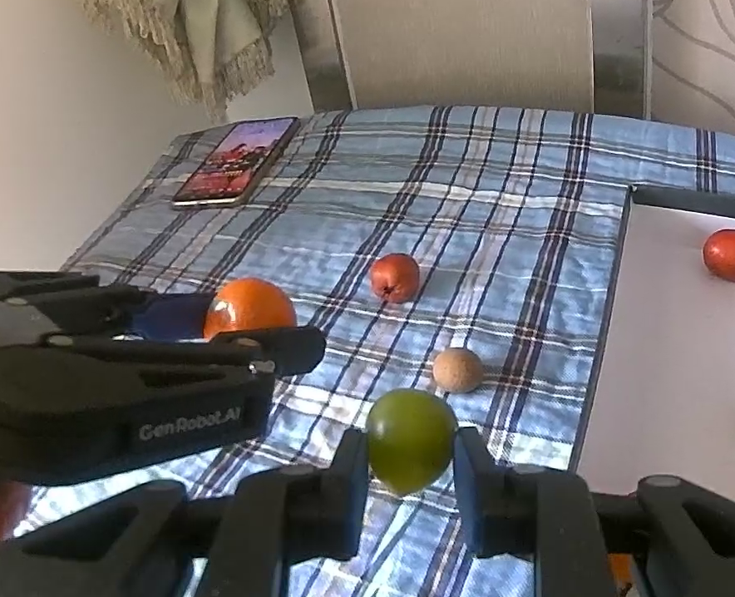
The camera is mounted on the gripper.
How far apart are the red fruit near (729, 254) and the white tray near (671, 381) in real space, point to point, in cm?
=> 9.7 cm.
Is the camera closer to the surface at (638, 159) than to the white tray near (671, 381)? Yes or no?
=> No.
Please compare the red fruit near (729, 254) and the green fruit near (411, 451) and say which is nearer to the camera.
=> The green fruit.
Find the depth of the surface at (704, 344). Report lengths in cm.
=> 30.4 cm.
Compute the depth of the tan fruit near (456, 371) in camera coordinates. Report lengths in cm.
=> 31.1 cm.
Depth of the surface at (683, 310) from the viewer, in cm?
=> 32.6 cm.
